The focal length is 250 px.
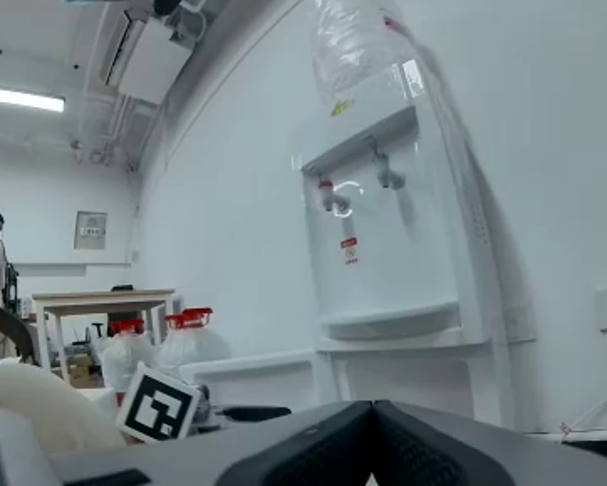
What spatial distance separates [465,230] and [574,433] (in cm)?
53.5

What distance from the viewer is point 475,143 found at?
502mm

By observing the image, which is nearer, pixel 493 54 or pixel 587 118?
pixel 587 118

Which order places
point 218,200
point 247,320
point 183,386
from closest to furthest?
point 183,386 < point 247,320 < point 218,200

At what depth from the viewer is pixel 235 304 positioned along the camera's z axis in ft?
4.086

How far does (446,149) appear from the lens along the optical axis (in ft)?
0.979

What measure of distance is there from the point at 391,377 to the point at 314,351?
0.221 metres

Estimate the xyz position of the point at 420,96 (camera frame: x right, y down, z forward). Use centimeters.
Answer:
(16.0, -22.6, 33.0)

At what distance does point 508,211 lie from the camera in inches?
16.94

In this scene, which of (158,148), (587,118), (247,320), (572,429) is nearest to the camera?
(572,429)

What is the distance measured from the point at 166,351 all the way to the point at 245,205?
71.3cm

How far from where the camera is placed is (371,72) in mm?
492

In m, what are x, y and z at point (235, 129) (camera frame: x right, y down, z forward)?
(-0.410, -0.653, 1.481)

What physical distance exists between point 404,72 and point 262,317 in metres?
0.981

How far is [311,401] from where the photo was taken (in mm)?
443

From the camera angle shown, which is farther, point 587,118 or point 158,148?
point 158,148

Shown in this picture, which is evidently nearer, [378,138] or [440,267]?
[440,267]

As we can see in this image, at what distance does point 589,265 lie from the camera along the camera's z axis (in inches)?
11.47

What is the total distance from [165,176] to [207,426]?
9.704 ft

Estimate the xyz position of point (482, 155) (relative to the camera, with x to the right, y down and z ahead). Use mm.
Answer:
(402, -223, 488)

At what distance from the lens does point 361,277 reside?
0.407 metres

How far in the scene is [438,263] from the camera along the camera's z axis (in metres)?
0.306

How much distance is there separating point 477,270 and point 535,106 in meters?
0.497
